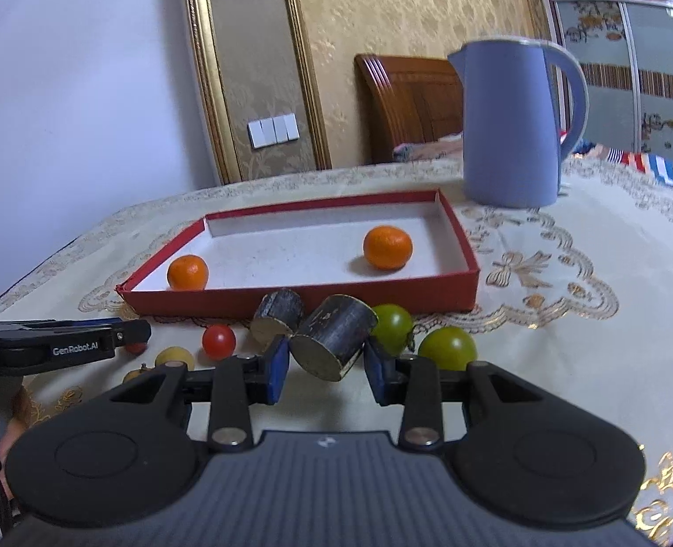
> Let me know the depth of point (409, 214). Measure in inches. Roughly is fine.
Estimated at 15in.
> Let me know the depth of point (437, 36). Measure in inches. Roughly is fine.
Estimated at 52in.
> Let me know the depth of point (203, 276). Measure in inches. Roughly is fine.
Estimated at 12in.
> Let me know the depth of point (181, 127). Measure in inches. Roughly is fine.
Estimated at 37in.
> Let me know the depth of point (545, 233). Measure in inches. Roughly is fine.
Estimated at 12in.
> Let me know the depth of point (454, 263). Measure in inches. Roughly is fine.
Estimated at 11in.
